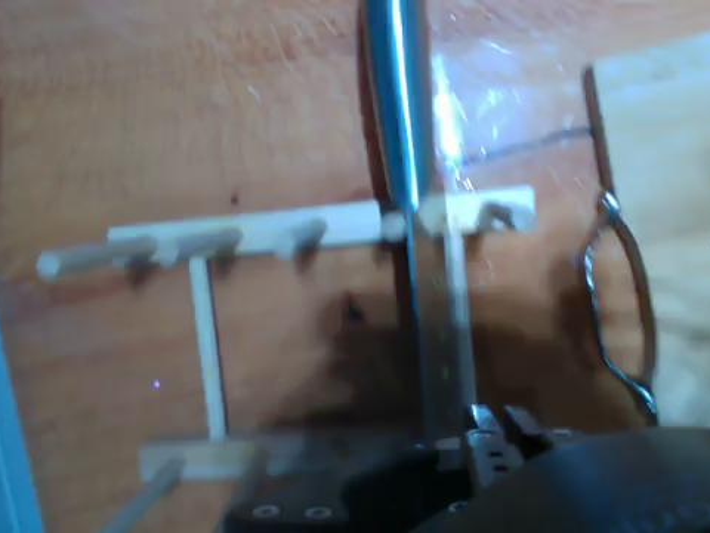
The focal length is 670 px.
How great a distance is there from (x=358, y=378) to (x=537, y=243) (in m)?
0.13

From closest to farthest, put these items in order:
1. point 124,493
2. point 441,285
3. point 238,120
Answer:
1. point 441,285
2. point 238,120
3. point 124,493

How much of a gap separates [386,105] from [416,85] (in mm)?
18

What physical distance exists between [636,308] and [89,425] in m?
0.34

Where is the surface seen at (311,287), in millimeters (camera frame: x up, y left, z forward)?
(-13, 26, 404)

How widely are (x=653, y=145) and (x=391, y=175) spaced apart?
14.7 centimetres

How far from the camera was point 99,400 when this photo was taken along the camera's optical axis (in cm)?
42.2

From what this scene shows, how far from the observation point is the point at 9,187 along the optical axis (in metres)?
0.41

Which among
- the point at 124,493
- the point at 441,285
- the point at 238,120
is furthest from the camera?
the point at 124,493

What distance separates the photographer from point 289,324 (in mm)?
408

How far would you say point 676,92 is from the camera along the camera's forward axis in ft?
1.19

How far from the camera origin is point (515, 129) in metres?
0.39

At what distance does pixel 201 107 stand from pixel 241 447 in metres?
0.21

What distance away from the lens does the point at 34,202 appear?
414 mm

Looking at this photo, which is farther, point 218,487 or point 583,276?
point 218,487

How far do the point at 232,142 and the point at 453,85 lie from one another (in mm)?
134

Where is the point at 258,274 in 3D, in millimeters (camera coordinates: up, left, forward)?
(-5, 58, 407)

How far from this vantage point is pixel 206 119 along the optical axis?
401 mm

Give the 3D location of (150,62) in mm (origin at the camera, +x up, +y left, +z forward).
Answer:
(120, 120, 401)

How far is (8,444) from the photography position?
16.90 inches

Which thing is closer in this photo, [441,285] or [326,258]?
[441,285]

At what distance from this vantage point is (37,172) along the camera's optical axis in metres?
0.41

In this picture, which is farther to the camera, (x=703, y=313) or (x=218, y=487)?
(x=218, y=487)
